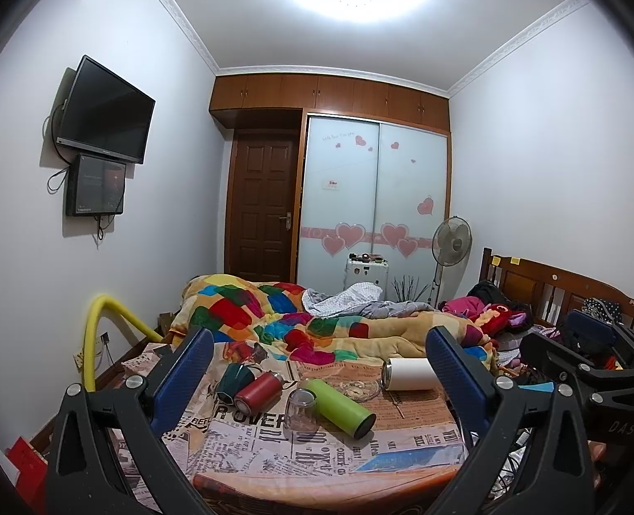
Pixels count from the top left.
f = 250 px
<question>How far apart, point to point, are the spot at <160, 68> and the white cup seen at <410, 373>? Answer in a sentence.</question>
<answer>The direct distance between the spot at <160, 68> and the white cup seen at <410, 373> works out to 2169 mm.</answer>
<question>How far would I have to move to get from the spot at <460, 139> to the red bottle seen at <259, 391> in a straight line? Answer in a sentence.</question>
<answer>The estimated distance from the red bottle seen at <259, 391> to the spot at <460, 139> is 2625 mm.</answer>
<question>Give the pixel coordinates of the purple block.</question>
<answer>This image doesn't seem to have a purple block in it.</answer>
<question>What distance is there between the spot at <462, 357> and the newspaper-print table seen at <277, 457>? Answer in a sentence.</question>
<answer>The vector from the spot at <462, 357> to the newspaper-print table seen at <277, 457> has a length of 440 mm.</answer>
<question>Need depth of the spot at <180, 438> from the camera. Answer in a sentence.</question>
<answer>In camera coordinates, the spot at <180, 438> has a depth of 373 mm.</answer>
